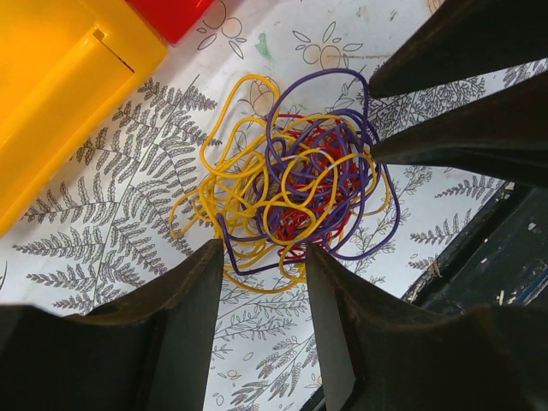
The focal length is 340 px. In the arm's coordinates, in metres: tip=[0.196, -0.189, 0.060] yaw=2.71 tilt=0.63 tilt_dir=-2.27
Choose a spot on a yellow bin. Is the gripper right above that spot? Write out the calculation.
Yellow bin: at (74, 57)
Spot straight below the gripper: (254, 228)
Offset right in the image ≈ -0.067 m
Offset up in the image ≈ 0.076 m
Image right, in the arm's axes = (cos(yaw), sin(yaw)) = (cos(2.71), sin(2.71)) = (-0.908, 0.418)
Image up, in the arm's axes = (-sin(yaw), cos(yaw)) = (-0.418, -0.908)
Move = offset right * image right + offset up * image up = -0.067 * (-0.908, 0.418) + 0.076 * (-0.418, -0.908) = (0.029, -0.097) m
Goal = tip + move = (0.196, -0.189) + (0.029, -0.097) = (0.225, -0.286) m
Length of the move = sqrt(0.029^2 + (-0.097)^2) = 0.101 m
Lined up (within 0.02 m)? 0.101 >= 0.02, so no
